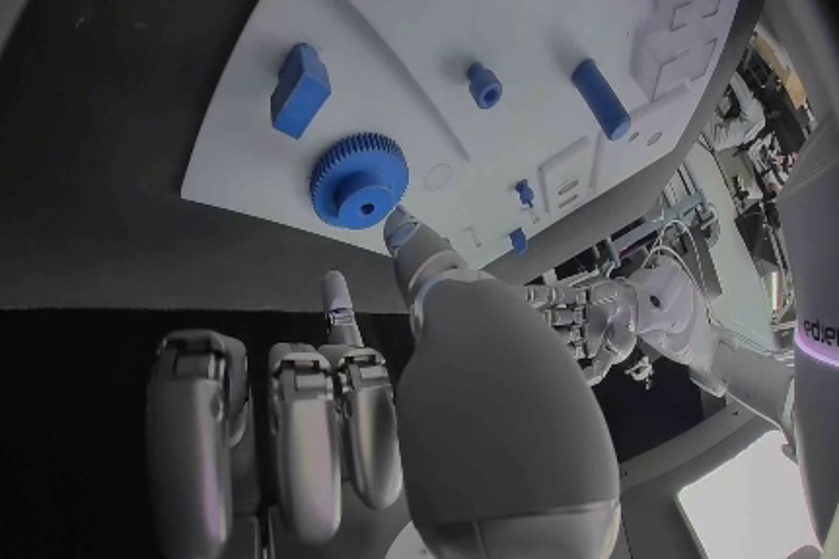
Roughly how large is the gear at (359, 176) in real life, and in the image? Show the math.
Real span ≈ 4.7 cm
Endpoints: (359, 135), (359, 228)
Apparent span = 228 − 135 = 93 px
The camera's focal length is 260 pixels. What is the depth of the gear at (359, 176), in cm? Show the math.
Depth = focal length × real span ÷ apparent span = 260 × 4.7 ÷ 93 = 13.1 cm
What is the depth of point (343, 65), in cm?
8.8
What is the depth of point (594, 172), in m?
0.228
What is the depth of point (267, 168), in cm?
11.8
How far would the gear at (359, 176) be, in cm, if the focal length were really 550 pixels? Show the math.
Depth = focal length × real span ÷ apparent span = 550 × 4.7 ÷ 93 = 27.8 cm
